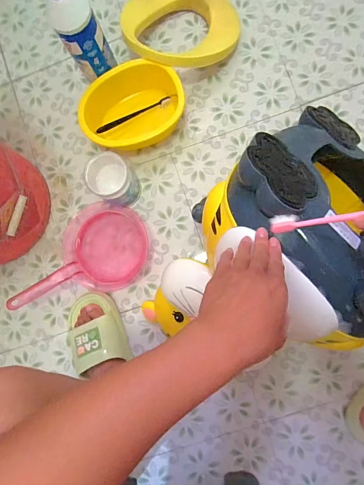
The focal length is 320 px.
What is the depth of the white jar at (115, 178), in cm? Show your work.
Opposite edges: (85, 183), (140, 183)
True size ~ 11.0 cm
Size in the image = 140 - 85 = 55 px
Depth = focal length * true size / size in the image = 320 * 11.0 / 55 = 64.0 cm
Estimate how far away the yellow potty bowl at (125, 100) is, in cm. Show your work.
Opposite edges: (78, 105), (184, 105)
True size ~ 22.0 cm
Size in the image = 184 - 78 = 106 px
Depth = focal length * true size / size in the image = 320 * 22.0 / 106 = 66.4 cm
